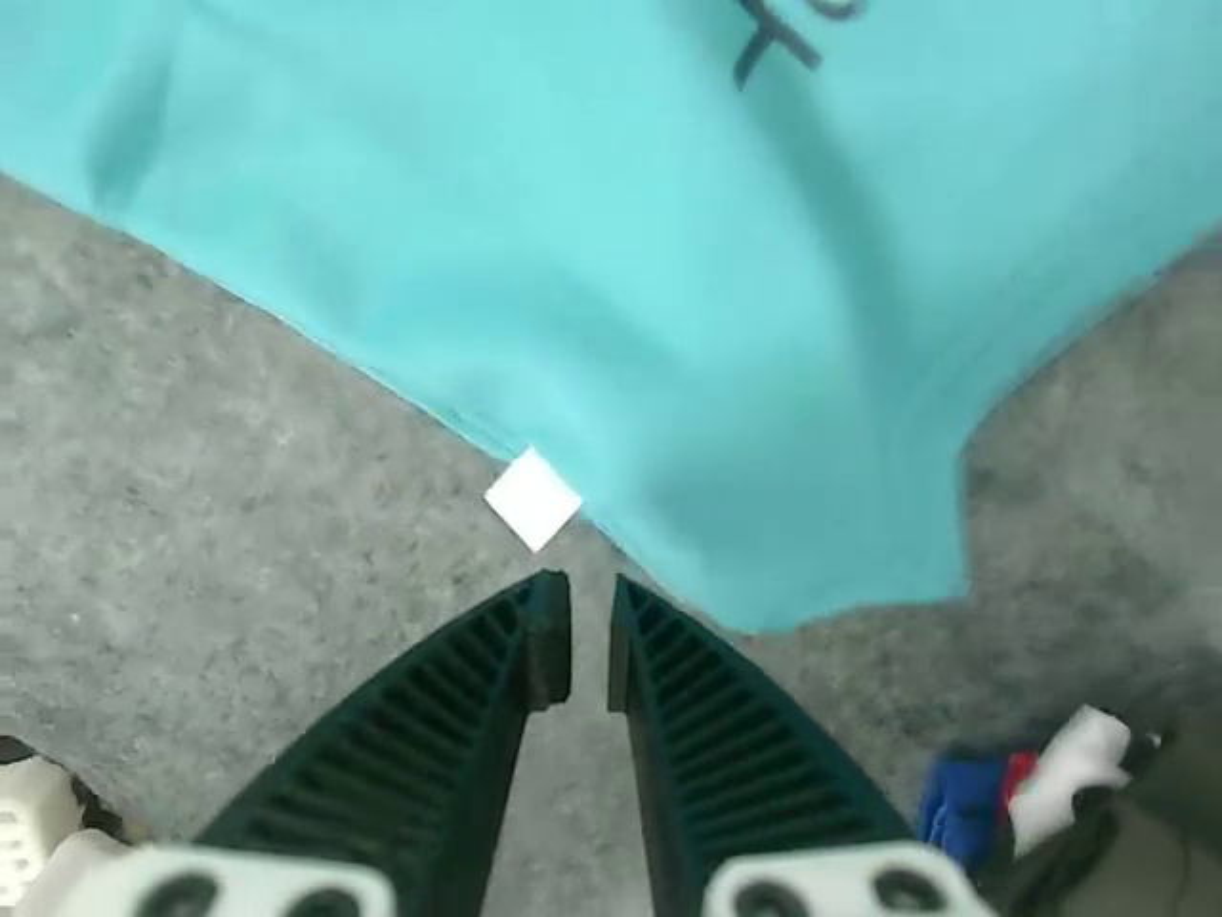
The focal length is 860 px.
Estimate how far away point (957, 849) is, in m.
0.20
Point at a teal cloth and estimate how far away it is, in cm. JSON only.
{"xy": [753, 304], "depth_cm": 15.8}
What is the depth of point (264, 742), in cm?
20.4
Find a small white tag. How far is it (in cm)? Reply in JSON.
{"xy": [527, 495], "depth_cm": 18.0}
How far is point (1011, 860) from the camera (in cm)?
17.1
